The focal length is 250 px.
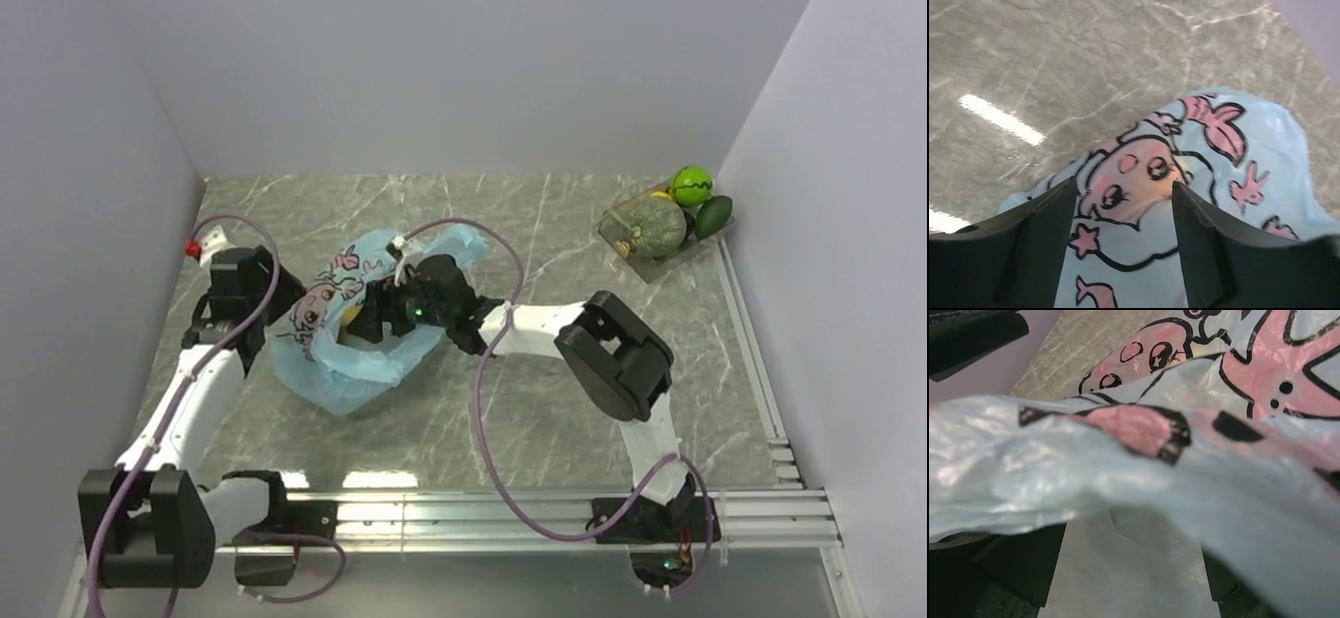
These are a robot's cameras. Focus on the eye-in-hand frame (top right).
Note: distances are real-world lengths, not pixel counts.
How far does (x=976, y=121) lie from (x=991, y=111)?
17 mm

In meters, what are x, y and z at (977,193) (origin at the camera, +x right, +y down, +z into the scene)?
(-0.148, 0.036, 0.237)

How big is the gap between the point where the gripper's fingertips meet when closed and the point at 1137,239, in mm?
81

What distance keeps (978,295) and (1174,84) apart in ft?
1.040

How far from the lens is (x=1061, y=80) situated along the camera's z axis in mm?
272

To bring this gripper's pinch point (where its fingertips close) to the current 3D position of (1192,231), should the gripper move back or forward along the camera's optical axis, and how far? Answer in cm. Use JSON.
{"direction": "back", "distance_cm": 4.9}

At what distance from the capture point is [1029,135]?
0.257m

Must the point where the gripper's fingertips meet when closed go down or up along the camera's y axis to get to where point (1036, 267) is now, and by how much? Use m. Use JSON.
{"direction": "down", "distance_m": 0.024}

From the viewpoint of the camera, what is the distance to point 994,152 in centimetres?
24.3

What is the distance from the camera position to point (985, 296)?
0.066 meters

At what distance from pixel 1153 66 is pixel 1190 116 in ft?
0.342

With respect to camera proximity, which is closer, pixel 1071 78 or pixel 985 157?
pixel 985 157

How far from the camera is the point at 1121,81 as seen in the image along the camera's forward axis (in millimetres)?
302

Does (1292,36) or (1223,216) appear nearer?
(1223,216)

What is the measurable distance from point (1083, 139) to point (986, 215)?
120 mm

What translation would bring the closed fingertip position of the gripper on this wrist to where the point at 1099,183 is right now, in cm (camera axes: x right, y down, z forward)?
(-2.3, 0.7, 6.9)

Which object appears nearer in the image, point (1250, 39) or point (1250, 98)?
point (1250, 98)

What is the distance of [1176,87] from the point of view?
1.103 feet

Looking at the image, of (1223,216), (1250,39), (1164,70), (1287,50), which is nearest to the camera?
(1223,216)

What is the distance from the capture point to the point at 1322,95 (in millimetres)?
487

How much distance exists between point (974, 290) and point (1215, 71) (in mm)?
378

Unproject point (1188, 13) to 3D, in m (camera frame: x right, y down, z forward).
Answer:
(0.076, -0.198, 0.346)

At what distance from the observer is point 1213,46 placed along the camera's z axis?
366 millimetres

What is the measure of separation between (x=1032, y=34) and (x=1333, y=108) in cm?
56.6

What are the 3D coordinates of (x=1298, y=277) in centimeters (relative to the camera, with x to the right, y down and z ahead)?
(2.7, 2.0, 4.1)

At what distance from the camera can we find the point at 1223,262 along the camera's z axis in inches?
2.59

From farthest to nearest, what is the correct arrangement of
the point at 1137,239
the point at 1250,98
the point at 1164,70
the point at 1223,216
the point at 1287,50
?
the point at 1287,50
the point at 1164,70
the point at 1250,98
the point at 1137,239
the point at 1223,216
